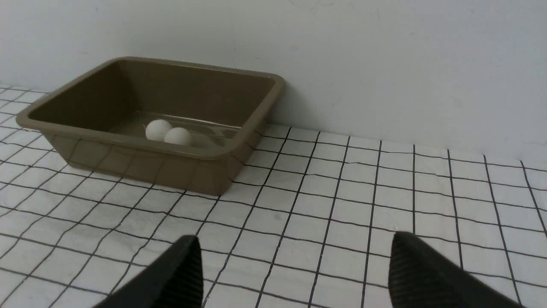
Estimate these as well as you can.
Work out how far point (48, 289) is from the camera's viewpoint. (Unit: mm) Just the number.
397
What depth would a depth sensor at the camera report for point (95, 137) (mm)? Just the number.
467
Which one is closer to the lens, point (67, 188) or point (158, 24), in this image?
point (67, 188)
Please identify which of point (187, 202) and point (172, 78) is nearest the camera.
point (187, 202)
Length of the straight line joining point (451, 78) and point (95, 137) (mm)? Just the number.
479
If you measured straight from point (172, 78) to point (48, 289) with a ruler, what would you get (mm)? Just the number.
365
Depth estimate for point (451, 78), please. (Unit: mm) Just the number.
549
